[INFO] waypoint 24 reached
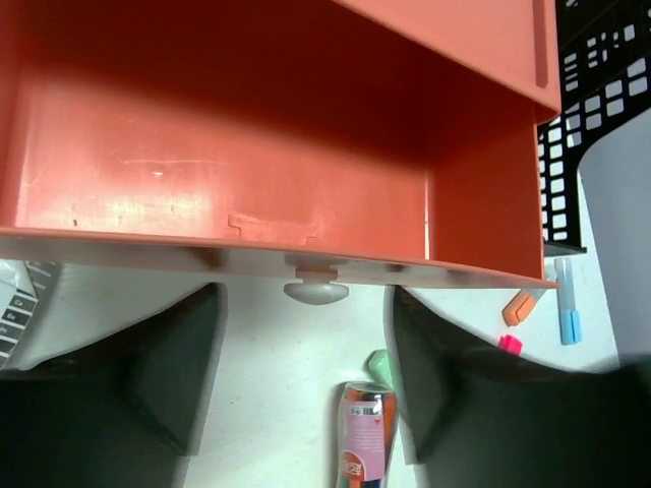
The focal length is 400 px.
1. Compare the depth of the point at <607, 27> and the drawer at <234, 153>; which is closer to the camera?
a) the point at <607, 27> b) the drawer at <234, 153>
b
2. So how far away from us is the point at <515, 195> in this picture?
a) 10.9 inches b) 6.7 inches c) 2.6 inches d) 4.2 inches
b
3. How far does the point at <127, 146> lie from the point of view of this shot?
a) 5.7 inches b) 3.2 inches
a
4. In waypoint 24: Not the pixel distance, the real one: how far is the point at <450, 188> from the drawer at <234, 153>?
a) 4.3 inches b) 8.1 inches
a
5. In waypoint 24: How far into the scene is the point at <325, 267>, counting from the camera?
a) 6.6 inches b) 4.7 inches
b
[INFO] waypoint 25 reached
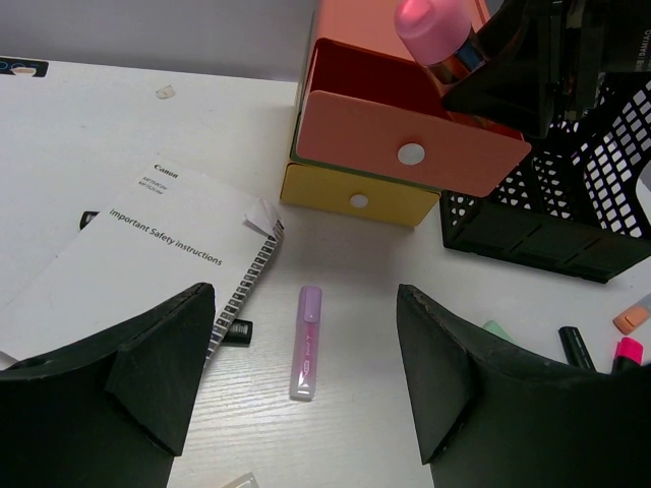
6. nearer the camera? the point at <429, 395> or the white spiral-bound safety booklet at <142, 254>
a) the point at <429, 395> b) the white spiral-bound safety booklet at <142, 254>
a
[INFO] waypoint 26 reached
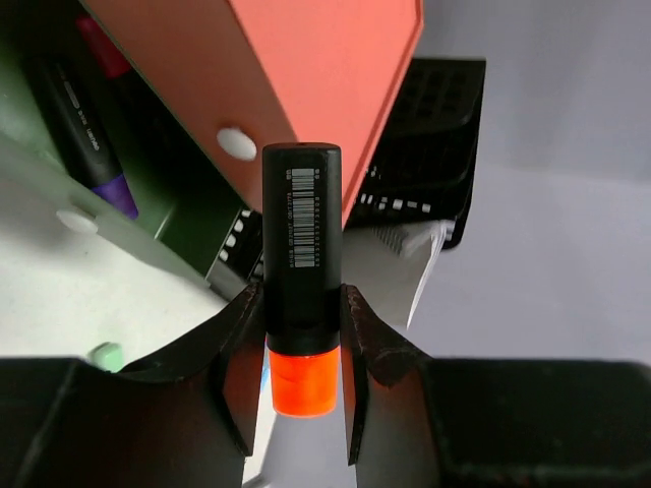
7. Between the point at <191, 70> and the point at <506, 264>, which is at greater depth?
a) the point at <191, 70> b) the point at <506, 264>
b
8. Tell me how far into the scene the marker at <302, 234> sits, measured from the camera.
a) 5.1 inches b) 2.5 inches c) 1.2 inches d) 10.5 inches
a
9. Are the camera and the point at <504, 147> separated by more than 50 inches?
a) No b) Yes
a
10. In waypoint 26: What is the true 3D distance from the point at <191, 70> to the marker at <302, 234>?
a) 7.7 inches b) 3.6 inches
b
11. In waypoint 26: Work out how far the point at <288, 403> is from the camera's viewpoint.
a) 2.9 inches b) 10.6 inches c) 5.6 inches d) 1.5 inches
c
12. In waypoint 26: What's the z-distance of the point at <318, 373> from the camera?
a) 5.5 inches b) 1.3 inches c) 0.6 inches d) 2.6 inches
a
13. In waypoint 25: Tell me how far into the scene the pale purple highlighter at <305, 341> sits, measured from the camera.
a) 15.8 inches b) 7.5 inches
a
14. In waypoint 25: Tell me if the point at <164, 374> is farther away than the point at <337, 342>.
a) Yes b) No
b
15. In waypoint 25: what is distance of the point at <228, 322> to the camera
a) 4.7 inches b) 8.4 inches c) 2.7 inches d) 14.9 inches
d
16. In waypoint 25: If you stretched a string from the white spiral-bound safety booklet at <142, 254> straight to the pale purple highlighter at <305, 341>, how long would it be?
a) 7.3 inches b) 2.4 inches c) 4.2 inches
a
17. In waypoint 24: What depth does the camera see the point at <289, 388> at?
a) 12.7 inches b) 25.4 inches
a
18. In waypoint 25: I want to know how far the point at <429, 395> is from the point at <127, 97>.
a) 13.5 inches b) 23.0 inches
b
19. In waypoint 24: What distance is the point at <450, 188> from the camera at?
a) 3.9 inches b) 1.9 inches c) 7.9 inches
c
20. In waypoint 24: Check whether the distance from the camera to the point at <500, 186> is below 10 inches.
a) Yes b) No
a
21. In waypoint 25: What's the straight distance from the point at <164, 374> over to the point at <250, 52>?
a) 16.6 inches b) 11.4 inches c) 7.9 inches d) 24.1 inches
d
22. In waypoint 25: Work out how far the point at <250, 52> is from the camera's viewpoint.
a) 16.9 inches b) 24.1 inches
b
